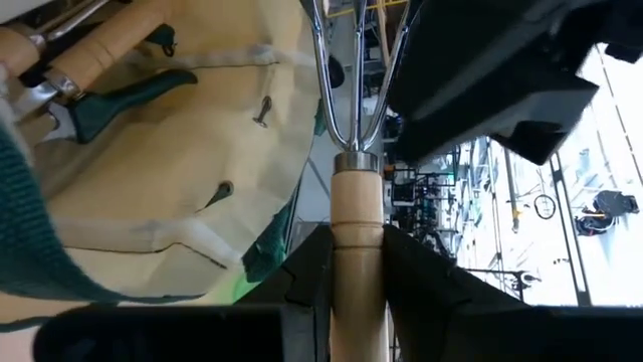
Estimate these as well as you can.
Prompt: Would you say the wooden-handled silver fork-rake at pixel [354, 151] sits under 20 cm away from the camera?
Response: yes

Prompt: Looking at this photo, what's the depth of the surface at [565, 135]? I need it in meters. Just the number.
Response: 0.148

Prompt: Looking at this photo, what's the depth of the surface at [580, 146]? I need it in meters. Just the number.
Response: 4.003

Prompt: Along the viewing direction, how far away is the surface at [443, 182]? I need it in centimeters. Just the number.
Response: 554.5

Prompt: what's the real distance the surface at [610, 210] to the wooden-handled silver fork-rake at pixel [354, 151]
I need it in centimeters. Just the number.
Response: 465.1

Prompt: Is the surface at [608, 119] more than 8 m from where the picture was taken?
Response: no

